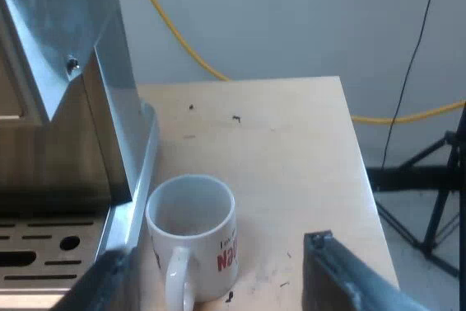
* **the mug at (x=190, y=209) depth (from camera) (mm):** 500
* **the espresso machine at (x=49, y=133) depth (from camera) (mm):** 477
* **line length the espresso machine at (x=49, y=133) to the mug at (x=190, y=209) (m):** 0.153
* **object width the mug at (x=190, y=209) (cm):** 7.6
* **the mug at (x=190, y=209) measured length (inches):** 4.7
